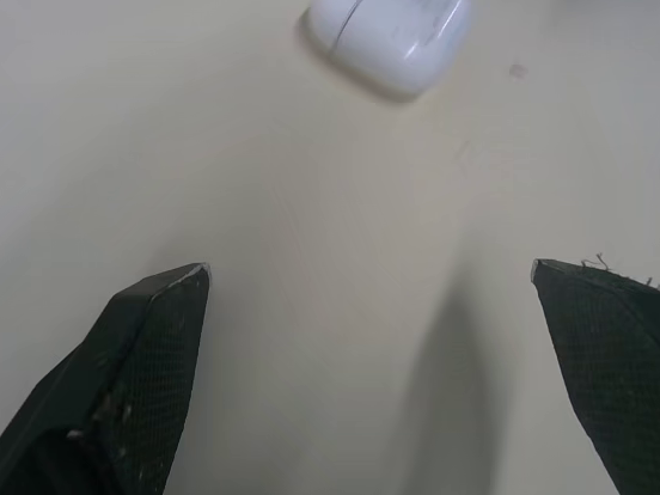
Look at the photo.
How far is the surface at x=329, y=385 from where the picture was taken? Somewhere near 10.2 cm.
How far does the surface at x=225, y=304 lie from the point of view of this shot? Roughly 10.3 cm from the viewpoint.
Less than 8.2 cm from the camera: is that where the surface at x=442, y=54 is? No
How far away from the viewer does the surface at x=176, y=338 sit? That's 8.1 cm.
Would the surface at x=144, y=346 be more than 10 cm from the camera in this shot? No
